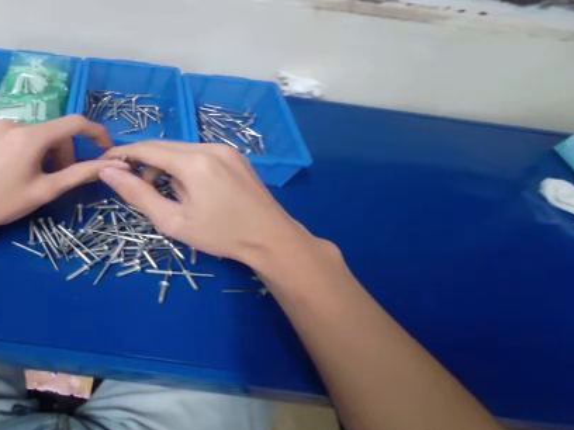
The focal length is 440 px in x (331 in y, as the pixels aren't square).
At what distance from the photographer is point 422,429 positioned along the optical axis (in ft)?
0.958

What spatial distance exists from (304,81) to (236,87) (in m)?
0.117

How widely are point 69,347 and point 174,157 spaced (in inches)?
6.96

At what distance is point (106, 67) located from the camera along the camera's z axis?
0.393 meters

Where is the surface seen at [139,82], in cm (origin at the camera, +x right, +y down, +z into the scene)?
(-13.4, -17.5, 41.6)

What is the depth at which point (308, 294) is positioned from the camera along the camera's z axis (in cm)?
29.2

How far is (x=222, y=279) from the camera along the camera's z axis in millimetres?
333

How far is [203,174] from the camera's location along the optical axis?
0.261 meters

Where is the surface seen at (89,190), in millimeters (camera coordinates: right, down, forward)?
(-146, -23, 328)

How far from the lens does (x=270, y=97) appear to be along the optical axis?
1.520 ft

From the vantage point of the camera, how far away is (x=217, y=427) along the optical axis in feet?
1.605

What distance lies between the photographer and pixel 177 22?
424 mm

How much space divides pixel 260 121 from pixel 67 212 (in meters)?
0.240

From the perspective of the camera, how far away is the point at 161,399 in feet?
1.599

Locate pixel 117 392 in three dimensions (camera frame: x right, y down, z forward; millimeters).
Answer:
(-178, 257, 494)
